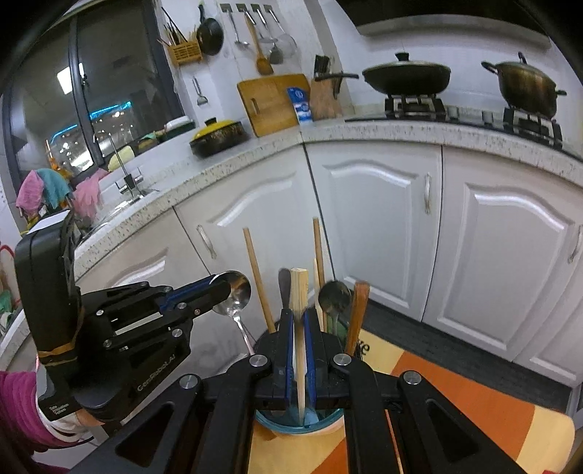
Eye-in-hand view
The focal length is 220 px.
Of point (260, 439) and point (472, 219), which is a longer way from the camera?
point (472, 219)
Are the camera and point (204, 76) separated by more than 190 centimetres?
no
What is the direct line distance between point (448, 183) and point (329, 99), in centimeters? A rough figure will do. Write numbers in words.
seventy-one centimetres
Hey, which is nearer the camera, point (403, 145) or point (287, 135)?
point (403, 145)
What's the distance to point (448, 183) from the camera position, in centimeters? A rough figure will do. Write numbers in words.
forty-two centimetres
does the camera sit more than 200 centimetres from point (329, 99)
no
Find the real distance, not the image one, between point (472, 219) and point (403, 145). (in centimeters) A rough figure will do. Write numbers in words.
twenty-five centimetres
